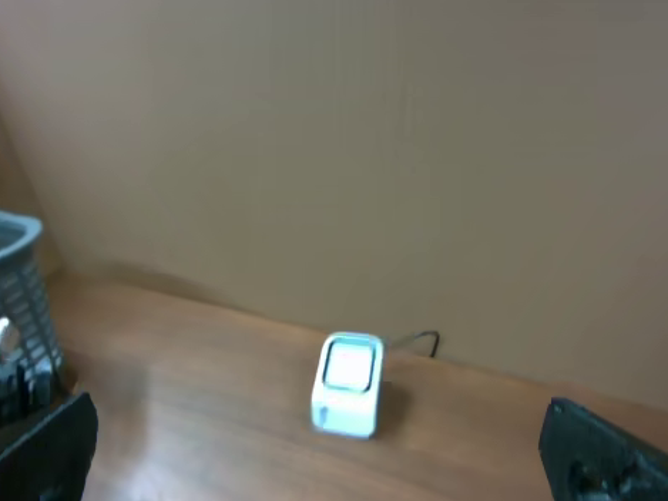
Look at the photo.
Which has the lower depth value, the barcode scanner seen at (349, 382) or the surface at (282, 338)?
The barcode scanner seen at (349, 382)
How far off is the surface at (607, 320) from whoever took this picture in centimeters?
62.8cm
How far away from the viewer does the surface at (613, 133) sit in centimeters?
51.2cm
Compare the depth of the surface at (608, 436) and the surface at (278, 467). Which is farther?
The surface at (278, 467)
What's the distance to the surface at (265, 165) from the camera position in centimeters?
71.2cm
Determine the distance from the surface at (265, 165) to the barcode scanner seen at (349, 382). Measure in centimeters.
34.6cm
